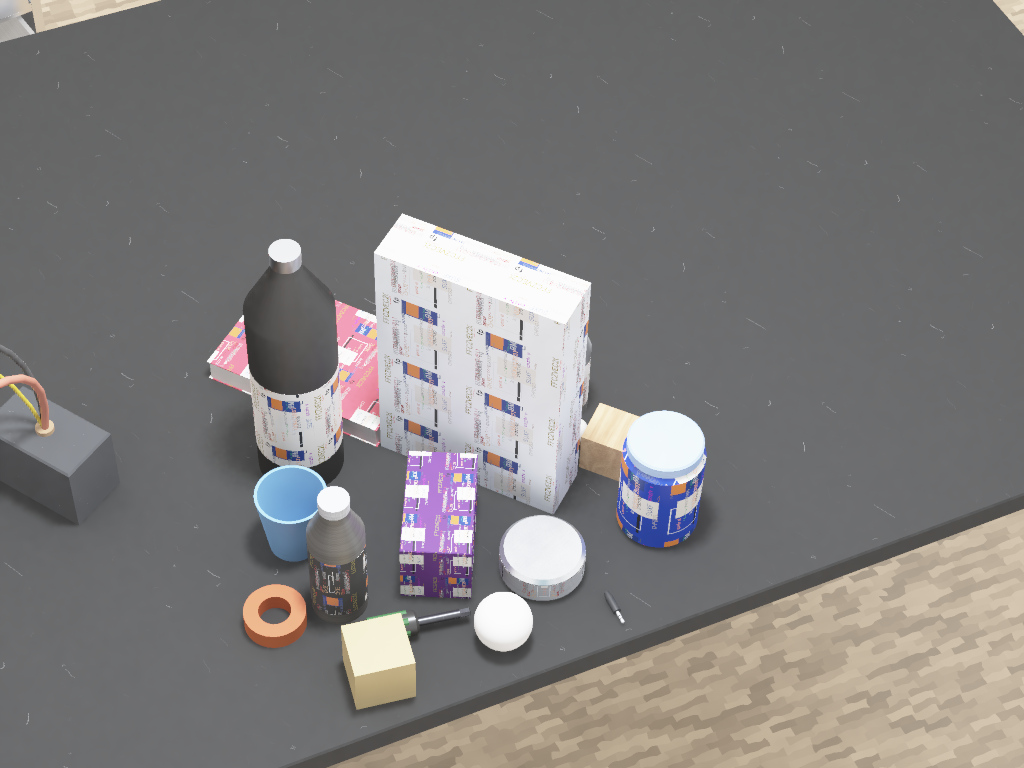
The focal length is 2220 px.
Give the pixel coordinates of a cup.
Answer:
(288,508)

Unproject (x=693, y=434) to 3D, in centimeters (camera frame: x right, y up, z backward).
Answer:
(17.6, -4.9, -215.2)

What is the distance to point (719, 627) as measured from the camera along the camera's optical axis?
315.4 cm

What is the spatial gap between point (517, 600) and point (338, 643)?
18.0 cm

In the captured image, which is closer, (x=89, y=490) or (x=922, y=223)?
(x=89, y=490)

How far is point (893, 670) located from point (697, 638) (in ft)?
0.911

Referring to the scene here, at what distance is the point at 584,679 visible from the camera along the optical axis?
309.3 cm

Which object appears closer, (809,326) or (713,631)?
(809,326)

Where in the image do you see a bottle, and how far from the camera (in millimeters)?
(337, 558), 2070 millimeters

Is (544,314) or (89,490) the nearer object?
(544,314)

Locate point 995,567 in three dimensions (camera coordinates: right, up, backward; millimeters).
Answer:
(705, -268, -3232)

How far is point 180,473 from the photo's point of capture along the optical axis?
7.438ft

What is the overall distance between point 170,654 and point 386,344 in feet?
1.194

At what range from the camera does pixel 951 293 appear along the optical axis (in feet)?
8.047

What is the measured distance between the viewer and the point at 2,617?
2.149 meters

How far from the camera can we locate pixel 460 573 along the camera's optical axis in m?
2.143

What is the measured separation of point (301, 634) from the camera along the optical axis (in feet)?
7.029

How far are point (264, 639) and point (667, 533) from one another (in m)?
0.409

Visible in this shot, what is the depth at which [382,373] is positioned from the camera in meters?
2.203
